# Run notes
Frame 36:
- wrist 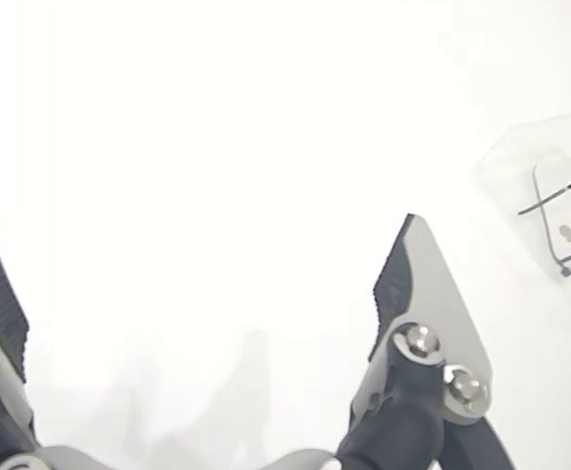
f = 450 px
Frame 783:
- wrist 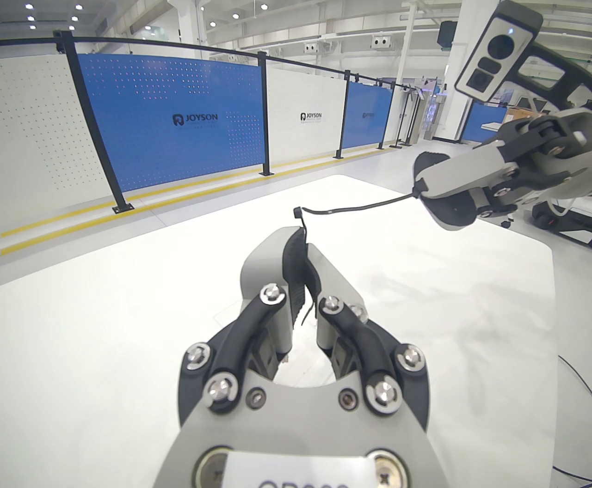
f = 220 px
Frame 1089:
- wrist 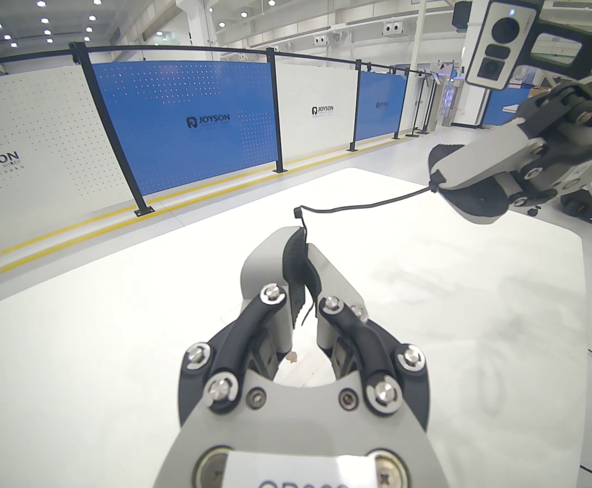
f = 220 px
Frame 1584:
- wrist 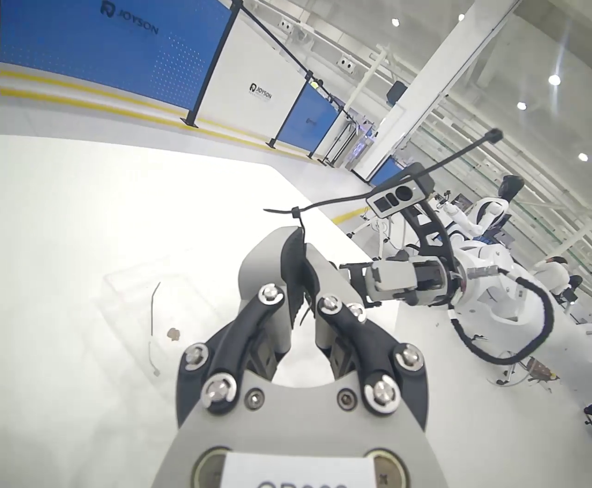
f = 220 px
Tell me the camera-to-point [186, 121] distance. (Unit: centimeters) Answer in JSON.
{"answer_cm": 202.2}
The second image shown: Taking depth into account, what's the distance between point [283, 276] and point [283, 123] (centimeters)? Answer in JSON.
{"answer_cm": 264.1}
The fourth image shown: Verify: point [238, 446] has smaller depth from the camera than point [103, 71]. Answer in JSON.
{"answer": true}
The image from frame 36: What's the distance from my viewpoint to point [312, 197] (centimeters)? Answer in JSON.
{"answer_cm": 29.4}
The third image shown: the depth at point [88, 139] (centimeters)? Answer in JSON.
{"answer_cm": 131.6}
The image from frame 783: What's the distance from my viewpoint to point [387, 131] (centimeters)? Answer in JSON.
{"answer_cm": 379.6}
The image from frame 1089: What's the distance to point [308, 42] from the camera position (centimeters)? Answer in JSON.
{"answer_cm": 444.2}
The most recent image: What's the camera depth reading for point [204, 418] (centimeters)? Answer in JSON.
{"answer_cm": 5.5}
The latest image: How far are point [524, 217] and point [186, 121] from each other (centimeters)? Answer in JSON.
{"answer_cm": 570.7}
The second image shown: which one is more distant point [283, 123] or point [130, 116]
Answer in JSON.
{"answer": "point [283, 123]"}
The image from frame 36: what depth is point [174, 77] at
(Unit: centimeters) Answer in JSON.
{"answer_cm": 32.9}
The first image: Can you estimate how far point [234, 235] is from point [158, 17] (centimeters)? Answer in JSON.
{"answer_cm": 23.5}
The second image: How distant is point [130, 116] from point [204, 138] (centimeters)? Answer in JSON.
{"answer_cm": 53.9}
